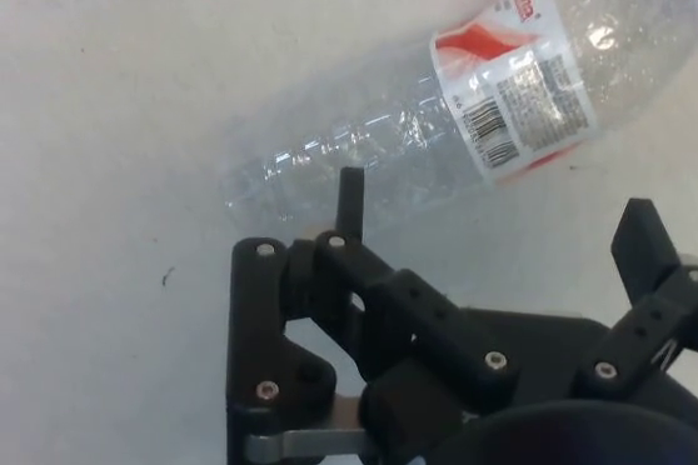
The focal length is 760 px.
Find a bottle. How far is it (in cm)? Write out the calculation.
Position in the image: (445, 116)
Opposite edges: (466, 22), (536, 166)
Apparent span = √((536 - 466)² + (166 - 22)²) = 160 px
Physical span ≈ 6.1 cm
Depth = focal length × physical span / apparent span = 760 × 6.1 / 160 = 29.0 cm
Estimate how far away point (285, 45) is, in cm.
33.6
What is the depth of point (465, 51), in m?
0.28
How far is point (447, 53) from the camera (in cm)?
28.6
